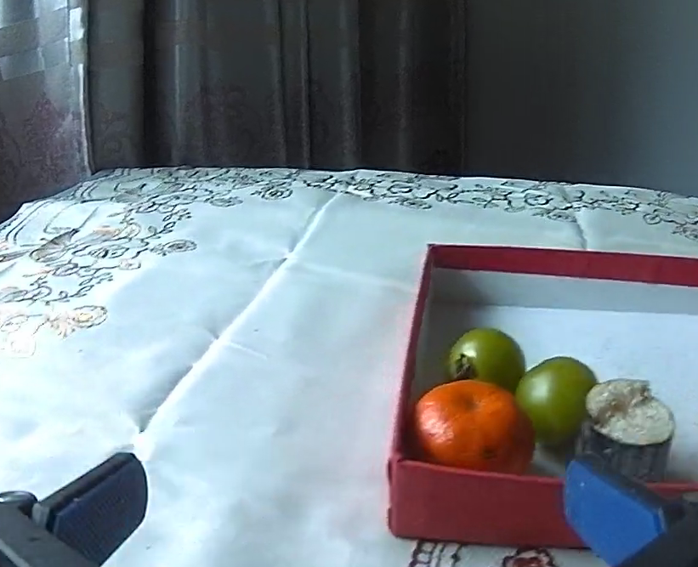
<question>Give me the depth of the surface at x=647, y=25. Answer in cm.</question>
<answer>~99.1 cm</answer>
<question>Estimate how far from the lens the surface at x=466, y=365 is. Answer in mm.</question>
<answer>~242 mm</answer>
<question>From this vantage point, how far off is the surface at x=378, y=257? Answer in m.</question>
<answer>~0.413 m</answer>
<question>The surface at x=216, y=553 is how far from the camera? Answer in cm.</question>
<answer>~18.8 cm</answer>
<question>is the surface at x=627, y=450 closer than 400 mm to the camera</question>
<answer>yep</answer>
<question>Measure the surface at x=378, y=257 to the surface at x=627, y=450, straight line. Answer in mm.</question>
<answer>~244 mm</answer>
